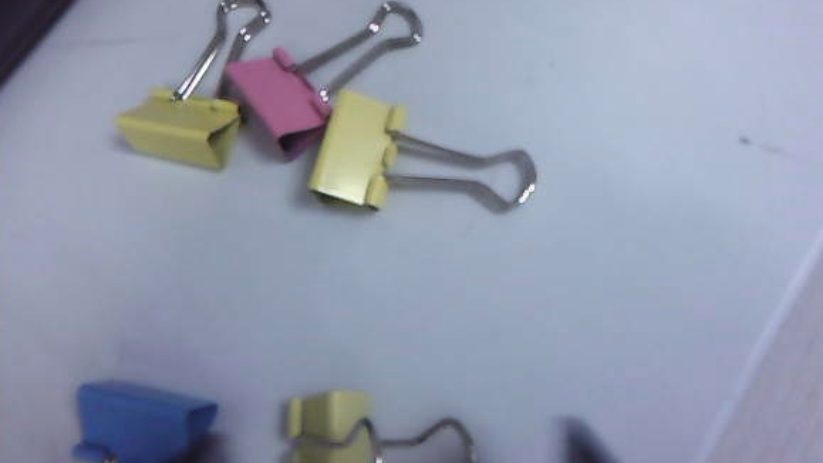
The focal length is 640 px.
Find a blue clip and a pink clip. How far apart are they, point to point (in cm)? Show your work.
Blue clip: pixel (142, 419), depth ≈ 13.0 cm
Pink clip: pixel (276, 100), depth ≈ 14.9 cm
Offset in the image plane ≈ 7.0 cm
Depth offset = 14.9 - 13.0 = 1.9 cm
Straight-line distance = sqrt(offset in the image plane^2 + depth offset^2) = sqrt(7.0^2 + 1.9^2) = 7.3 cm
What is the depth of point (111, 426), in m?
0.130
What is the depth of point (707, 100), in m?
0.143
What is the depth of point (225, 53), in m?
0.165
